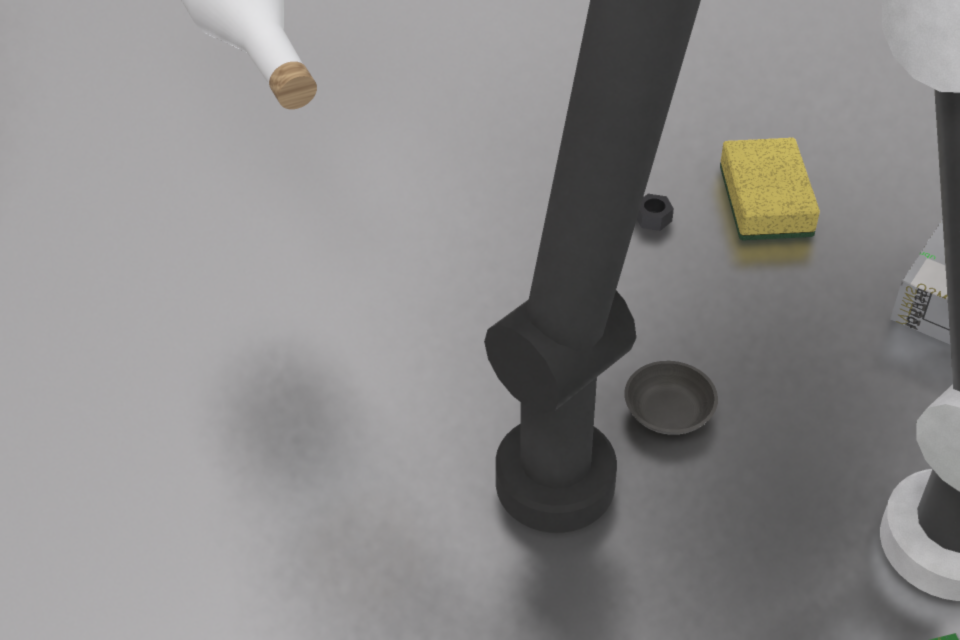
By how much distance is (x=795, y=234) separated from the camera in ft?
4.09

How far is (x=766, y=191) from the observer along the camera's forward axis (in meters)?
1.25

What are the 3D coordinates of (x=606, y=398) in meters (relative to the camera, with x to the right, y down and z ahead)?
(0.108, 0.067, 1.122)

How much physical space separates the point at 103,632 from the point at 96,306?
0.35m

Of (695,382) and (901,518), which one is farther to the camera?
(695,382)

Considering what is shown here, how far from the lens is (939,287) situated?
113.4 centimetres

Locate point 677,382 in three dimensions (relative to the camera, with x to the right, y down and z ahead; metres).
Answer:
(0.169, 0.054, 1.122)

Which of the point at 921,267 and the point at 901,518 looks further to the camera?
the point at 921,267

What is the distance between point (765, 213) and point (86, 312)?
63.7 centimetres

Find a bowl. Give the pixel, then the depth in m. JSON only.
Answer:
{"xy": [671, 397], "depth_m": 1.116}

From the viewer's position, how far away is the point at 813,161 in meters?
1.33

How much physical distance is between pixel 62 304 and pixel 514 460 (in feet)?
1.53

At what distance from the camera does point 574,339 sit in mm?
884

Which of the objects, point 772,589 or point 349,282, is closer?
point 772,589

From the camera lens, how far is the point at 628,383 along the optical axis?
3.626 ft

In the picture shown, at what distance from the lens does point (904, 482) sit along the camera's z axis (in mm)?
1014

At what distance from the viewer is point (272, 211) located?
1.29 m

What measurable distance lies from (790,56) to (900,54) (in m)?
0.72
